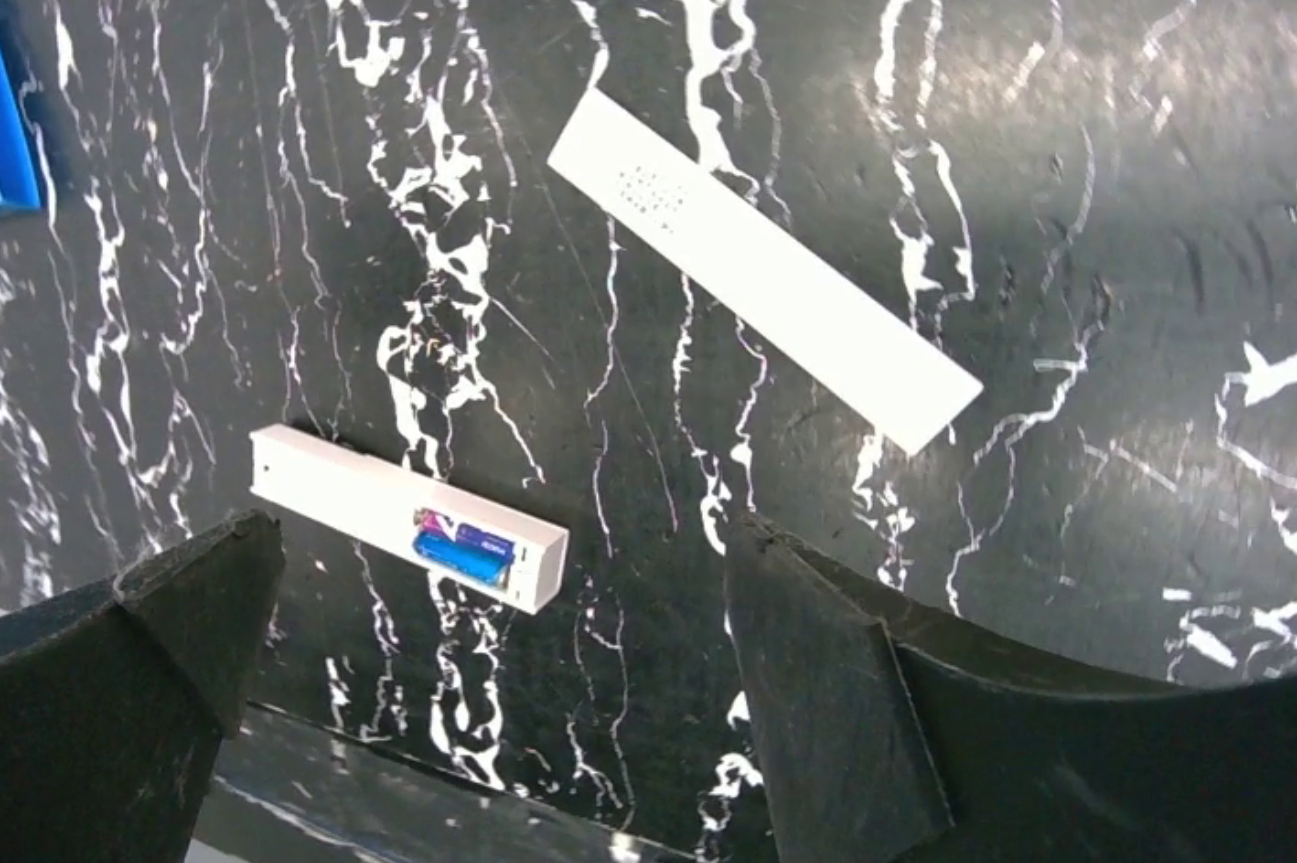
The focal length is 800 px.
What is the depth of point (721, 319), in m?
0.259
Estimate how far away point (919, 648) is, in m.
0.080
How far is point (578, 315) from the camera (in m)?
0.284
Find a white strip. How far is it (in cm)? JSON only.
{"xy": [899, 383], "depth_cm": 23.6}
